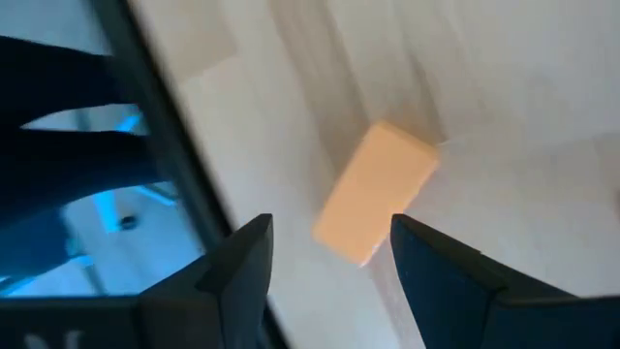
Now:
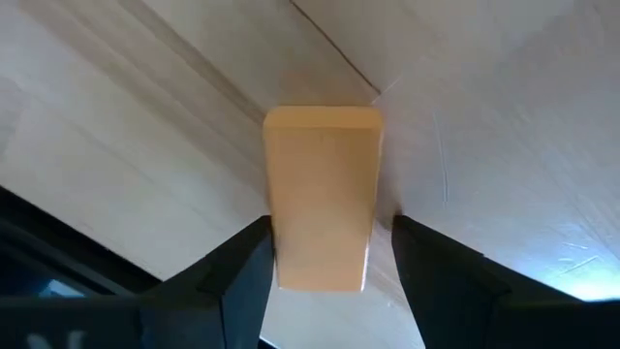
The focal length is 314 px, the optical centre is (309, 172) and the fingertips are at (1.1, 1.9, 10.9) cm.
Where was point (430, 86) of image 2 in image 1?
[479, 151]
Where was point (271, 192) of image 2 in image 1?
[344, 172]
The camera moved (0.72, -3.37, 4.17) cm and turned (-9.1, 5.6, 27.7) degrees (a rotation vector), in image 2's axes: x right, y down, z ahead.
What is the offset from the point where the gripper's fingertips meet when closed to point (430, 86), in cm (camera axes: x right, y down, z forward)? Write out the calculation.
Same point in image 1: (479, 151)
Lens distortion: small
With the camera's turn undone = (479, 151) rotated by (9.1, -5.6, -27.7) degrees = (408, 34)
Shift in y = 34 - 86 = -52 px
Pixels from centre = 34 - 172 = -138 px
Depth = (focal length * move down - pixels from centre * move ahead) / shift = (314 * (-3.37) - (-138) * 4.17) / (-52) = (-1058.18 - (-575.46)) / (-52) = -482.72 / (-52) = 9.3 cm
Right of the camera = (x - centre x) * depth / focal length = (430 - 309) * 9.3 / 314 = 3.6 cm
Down from the camera = (y - centre y) * depth / focal length = (86 - 172) * 9.3 / 314 = -2.5 cm
Offset = (right, down, depth) - fingertips = (3.6, -2.5, 9.3) - (1.1, 1.9, 10.9) = (2.5, -4.4, -1.6) cm
If I closed now, would that point be between the fingertips? no
